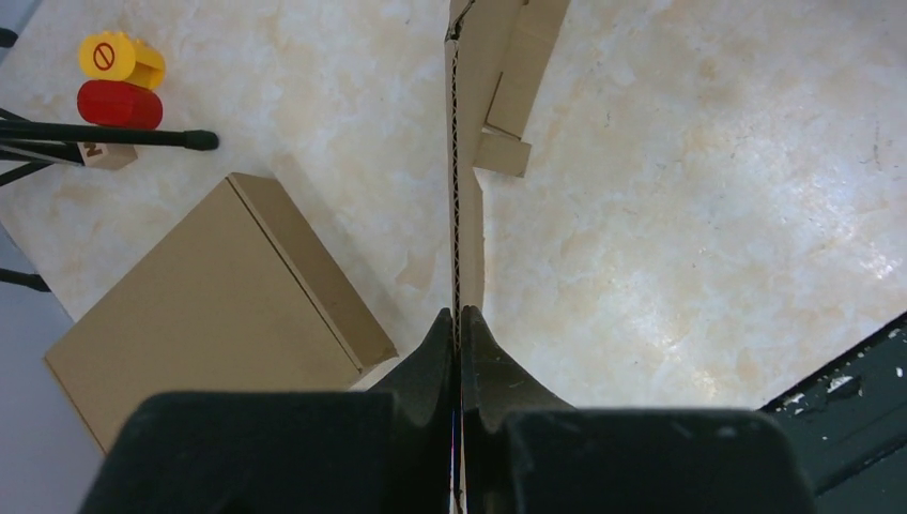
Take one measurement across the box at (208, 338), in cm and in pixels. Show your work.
Physical size ≈ 26.4 cm
Opposite edges: (86, 424), (328, 254)
Size in the image = √((328 - 86)² + (424 - 254)²) = 296 px
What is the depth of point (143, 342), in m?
0.380
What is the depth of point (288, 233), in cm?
36.3
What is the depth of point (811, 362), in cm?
32.0
